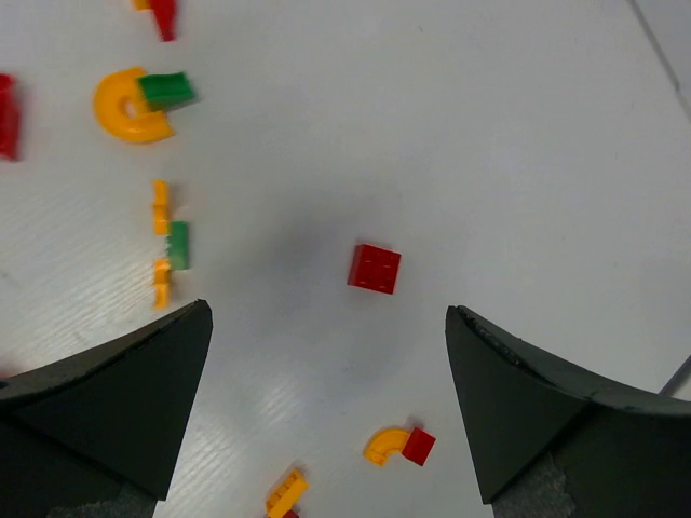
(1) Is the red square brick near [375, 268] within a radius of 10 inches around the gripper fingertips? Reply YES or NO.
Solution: YES
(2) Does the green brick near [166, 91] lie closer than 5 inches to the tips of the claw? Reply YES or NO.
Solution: NO
